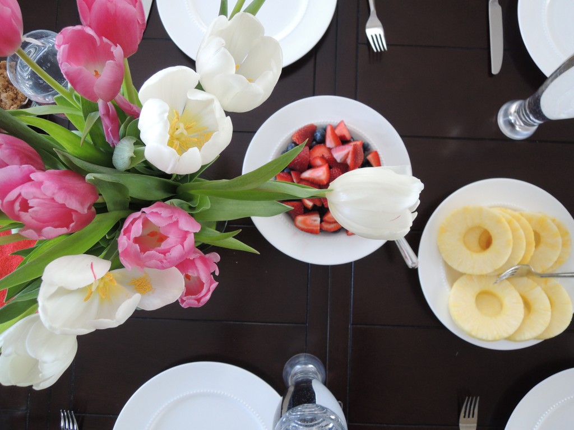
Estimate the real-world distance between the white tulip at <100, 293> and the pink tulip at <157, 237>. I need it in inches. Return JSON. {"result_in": 2.4}
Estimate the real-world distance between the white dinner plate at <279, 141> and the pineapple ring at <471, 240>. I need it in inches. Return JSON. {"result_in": 11.6}
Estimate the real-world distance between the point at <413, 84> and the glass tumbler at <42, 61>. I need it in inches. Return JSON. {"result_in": 19.7}
